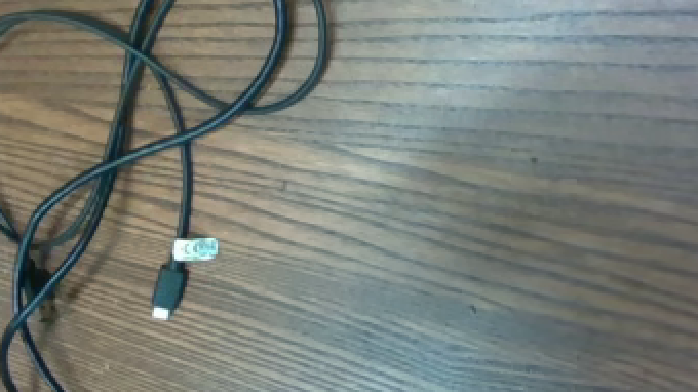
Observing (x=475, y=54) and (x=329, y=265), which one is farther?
(x=329, y=265)

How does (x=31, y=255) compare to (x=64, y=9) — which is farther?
(x=31, y=255)

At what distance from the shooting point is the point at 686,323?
25.4 centimetres

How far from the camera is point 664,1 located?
24.1 cm

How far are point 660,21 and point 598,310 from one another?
10.4cm

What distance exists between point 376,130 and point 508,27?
0.201 feet

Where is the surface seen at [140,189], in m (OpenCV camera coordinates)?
(-0.100, -0.003, 0.309)

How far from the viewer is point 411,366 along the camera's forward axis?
285 millimetres

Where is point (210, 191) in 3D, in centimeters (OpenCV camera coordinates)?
(-6.4, -0.2, 29.9)

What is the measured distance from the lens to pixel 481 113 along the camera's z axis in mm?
262

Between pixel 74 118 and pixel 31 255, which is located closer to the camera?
pixel 74 118

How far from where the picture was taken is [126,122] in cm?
30.5

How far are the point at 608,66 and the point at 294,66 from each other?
117 millimetres

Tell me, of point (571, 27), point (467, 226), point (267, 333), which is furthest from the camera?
point (267, 333)

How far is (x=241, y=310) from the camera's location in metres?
0.30

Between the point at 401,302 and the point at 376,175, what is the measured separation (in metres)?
0.05

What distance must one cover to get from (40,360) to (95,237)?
0.08m

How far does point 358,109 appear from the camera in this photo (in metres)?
0.27

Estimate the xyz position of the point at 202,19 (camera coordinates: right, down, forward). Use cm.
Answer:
(-6.5, -7.8, 28.7)

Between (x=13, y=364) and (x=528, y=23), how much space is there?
31.2 centimetres

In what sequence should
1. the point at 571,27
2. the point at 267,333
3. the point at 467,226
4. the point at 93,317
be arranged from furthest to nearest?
the point at 93,317 → the point at 267,333 → the point at 467,226 → the point at 571,27

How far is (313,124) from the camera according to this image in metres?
0.28

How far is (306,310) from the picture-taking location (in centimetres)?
29.4
